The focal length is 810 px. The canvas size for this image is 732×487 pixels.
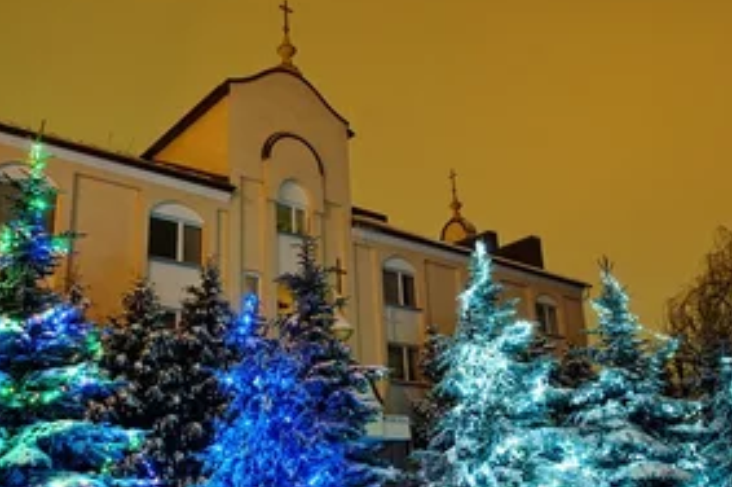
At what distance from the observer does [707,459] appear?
1948 centimetres

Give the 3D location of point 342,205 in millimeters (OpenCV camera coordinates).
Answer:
(-843, -1239, 27613)

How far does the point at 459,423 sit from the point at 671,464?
528cm

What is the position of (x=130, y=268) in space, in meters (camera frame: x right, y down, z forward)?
(-6.45, 0.70, 21.75)

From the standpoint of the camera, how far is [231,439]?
13.0 meters

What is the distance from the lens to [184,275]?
75.2 feet

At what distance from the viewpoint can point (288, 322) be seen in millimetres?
16863

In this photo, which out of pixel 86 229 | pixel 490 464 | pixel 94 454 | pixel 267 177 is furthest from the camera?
pixel 267 177

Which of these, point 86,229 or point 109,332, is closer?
point 109,332

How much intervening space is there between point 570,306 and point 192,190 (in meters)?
19.0

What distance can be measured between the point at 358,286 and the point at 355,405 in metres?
10.3

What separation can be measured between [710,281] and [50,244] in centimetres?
2351

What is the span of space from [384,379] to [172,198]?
917 cm

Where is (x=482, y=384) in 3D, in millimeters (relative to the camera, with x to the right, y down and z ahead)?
(2162, 2673, 15216)

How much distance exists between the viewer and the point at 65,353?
482 inches

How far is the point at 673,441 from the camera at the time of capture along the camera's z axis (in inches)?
710

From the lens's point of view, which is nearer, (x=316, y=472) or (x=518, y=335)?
(x=316, y=472)

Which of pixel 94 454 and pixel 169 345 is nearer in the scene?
pixel 94 454

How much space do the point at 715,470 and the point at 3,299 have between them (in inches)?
637

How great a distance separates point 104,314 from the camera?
21138 mm

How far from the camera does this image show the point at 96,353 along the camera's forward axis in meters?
12.7

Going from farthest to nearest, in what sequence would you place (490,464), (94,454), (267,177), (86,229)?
(267,177) > (86,229) > (490,464) > (94,454)

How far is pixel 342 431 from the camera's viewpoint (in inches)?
585
